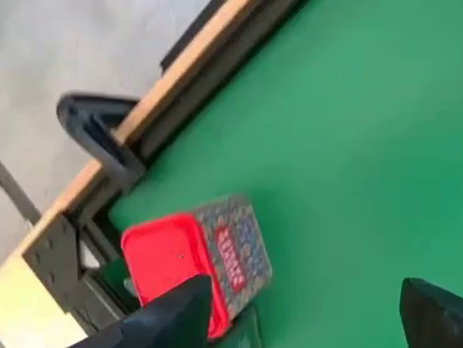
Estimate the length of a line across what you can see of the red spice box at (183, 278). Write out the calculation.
Physical size: about 9.0 cm
Opposite edges: (138, 293), (267, 253)
Size in the image = sqrt((267 - 138)^2 + (293 - 253)^2) = 135 px
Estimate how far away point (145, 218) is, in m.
0.314
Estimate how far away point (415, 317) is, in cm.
9.5
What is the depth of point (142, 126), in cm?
27.9
